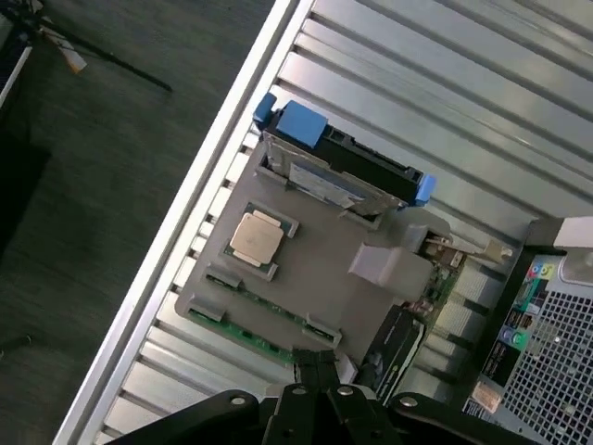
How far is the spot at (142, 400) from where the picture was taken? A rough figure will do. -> I'd say 37 cm.
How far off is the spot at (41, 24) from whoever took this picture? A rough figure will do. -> Depth: 104 cm.
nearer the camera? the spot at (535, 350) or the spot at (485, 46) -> The closer one is the spot at (535, 350).
